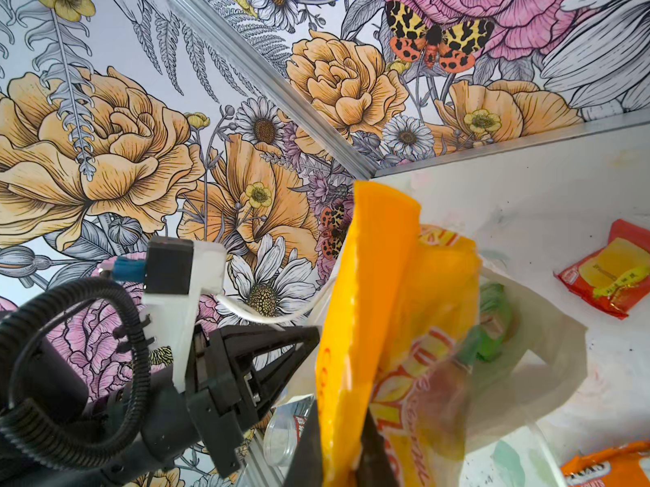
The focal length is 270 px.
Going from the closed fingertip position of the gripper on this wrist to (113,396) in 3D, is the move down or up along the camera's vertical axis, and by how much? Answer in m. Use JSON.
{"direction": "down", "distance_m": 0.042}

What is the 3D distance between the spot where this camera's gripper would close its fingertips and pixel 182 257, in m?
0.133

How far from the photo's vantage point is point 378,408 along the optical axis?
9.0 centimetres

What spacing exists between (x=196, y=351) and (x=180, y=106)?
536mm

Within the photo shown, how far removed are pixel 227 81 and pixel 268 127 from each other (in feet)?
0.380

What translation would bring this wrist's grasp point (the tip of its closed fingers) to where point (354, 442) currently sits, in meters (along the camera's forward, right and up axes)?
(-0.027, 0.004, 0.010)

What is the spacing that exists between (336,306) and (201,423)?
0.459 ft

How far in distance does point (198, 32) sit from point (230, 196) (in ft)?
1.009

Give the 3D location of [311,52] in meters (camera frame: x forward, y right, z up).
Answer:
(0.559, -0.025, 0.350)

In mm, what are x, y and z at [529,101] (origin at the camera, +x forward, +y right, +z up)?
(435, 329, 213)

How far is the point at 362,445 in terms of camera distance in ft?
0.219

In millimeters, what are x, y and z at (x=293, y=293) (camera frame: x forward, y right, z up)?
(733, -83, -129)

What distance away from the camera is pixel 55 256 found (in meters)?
0.489

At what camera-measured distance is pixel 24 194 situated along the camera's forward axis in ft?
1.538

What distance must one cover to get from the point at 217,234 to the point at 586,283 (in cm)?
63.6

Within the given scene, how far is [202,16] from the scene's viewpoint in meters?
0.578

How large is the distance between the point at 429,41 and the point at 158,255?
1.559ft

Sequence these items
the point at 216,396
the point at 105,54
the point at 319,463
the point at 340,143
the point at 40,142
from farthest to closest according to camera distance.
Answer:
1. the point at 340,143
2. the point at 105,54
3. the point at 40,142
4. the point at 216,396
5. the point at 319,463

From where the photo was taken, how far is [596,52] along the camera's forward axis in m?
0.343

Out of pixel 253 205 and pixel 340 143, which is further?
pixel 340 143

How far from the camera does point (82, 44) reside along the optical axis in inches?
19.75

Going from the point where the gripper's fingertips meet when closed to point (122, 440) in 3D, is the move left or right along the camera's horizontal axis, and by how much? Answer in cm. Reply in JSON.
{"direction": "left", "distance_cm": 11.6}

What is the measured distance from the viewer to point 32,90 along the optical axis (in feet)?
1.548

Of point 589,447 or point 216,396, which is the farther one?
point 589,447

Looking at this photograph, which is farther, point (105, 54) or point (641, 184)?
point (105, 54)

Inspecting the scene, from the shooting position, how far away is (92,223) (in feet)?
1.684

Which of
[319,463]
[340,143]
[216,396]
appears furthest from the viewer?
[340,143]
